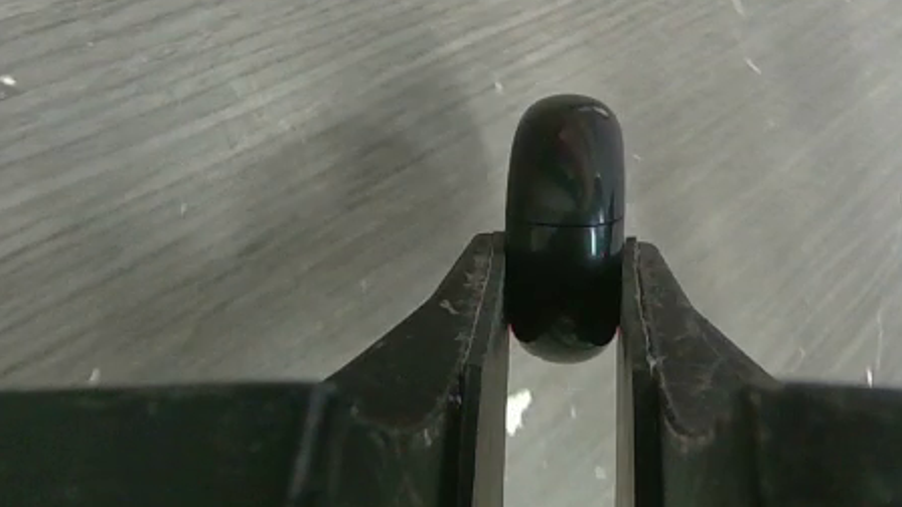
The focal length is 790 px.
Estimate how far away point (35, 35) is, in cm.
13.4
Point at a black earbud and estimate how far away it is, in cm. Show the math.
Location: (564, 194)
Edge pixels: (561, 361), (567, 95)
Apparent span = √((567 - 561)² + (361 - 95)²) = 266 px
Real span ≈ 4.5 cm
Distance from the camera = focal length · real span / apparent span = 790 · 4.5 / 266 = 13.4 cm
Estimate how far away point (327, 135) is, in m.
0.17
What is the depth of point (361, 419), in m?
0.04
